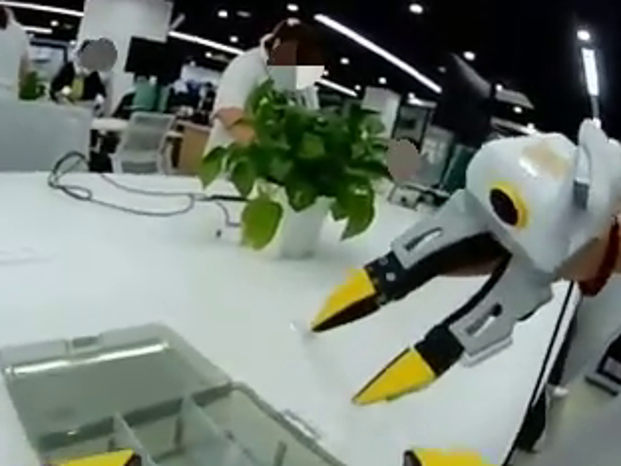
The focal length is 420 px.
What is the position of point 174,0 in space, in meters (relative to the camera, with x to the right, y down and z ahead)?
(-1.863, -3.411, 5.190)

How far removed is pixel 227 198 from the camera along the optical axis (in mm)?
1108

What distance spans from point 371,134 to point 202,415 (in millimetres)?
611

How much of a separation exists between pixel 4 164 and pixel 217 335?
0.978 metres

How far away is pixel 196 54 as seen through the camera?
5.537 meters

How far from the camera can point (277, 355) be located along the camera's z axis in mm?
439

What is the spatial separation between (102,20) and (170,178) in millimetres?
4952

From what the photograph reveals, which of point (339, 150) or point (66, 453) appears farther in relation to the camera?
point (339, 150)

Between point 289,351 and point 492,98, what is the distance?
6.926ft

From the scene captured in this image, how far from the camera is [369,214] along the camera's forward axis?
2.452 feet

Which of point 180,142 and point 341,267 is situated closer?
point 341,267

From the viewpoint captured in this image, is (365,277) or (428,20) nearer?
(365,277)

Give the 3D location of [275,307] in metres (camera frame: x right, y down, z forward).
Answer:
(-0.046, 0.100, 0.555)

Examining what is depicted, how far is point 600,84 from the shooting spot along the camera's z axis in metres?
4.330

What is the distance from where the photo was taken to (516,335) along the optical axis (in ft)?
2.289

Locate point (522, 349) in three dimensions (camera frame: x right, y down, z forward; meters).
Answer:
(0.369, 0.189, 0.636)

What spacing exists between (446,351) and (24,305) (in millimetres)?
418

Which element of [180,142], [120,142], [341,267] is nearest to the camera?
[341,267]

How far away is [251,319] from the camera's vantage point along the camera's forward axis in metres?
0.503

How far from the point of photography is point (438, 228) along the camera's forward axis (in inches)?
10.22

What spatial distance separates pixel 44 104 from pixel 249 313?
1012mm

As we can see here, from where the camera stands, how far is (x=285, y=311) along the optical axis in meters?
0.553

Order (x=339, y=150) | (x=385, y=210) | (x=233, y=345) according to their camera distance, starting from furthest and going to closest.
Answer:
(x=385, y=210), (x=339, y=150), (x=233, y=345)
